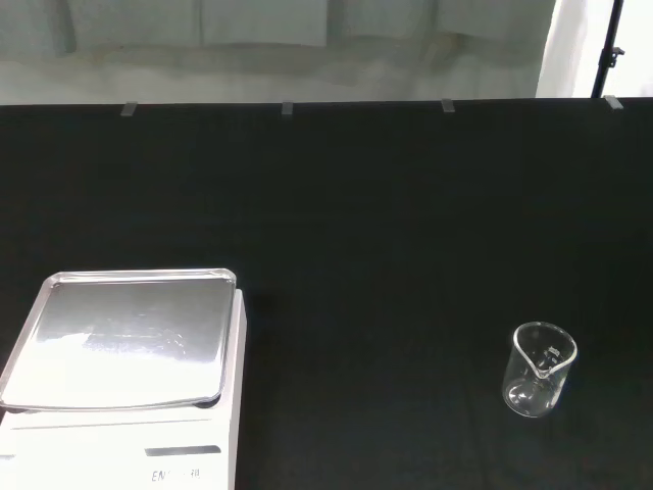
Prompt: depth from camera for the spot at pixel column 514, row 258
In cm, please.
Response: 75.4 centimeters

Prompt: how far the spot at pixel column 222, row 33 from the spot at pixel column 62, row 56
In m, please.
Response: 0.273 meters

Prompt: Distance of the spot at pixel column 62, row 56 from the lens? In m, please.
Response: 1.051 meters

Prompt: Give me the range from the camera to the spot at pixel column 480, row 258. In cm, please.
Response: 75.3 centimeters

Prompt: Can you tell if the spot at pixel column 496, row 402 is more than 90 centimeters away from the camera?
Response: nope

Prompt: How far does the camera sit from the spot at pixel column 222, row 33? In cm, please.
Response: 103.1 centimeters

